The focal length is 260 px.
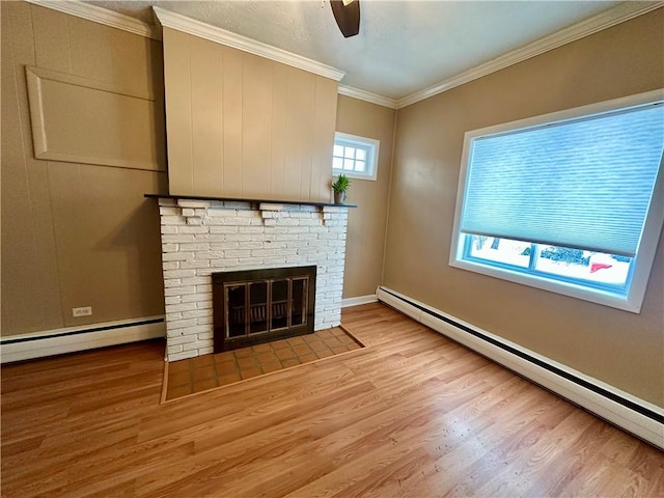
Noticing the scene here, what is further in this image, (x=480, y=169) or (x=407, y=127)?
(x=407, y=127)

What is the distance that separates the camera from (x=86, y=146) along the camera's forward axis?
211cm

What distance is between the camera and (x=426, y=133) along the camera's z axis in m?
3.16

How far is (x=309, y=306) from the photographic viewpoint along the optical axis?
112 inches

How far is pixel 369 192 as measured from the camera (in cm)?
357

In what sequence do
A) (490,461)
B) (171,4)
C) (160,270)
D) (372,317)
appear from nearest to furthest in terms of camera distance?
(490,461)
(171,4)
(160,270)
(372,317)

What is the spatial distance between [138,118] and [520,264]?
3648 millimetres

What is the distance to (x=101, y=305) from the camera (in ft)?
7.66

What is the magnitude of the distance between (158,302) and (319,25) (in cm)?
284

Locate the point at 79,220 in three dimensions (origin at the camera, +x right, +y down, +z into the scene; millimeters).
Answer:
(-2115, -239, 2174)

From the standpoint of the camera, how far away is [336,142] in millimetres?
3289

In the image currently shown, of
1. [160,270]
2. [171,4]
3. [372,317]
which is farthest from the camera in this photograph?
[372,317]

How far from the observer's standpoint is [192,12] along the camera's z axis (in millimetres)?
1992

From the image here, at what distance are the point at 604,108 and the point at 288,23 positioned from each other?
239 cm

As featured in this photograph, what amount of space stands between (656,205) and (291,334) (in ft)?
9.70

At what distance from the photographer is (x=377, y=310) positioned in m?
3.57

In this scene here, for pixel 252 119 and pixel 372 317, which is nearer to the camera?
pixel 252 119

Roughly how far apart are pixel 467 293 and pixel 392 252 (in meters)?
1.19

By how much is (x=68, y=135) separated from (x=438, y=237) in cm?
356

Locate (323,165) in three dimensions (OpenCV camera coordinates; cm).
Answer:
(-10, -93, 289)

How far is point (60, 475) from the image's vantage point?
51.1 inches

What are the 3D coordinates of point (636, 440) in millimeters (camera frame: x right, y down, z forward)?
(1968, 1237, 1679)
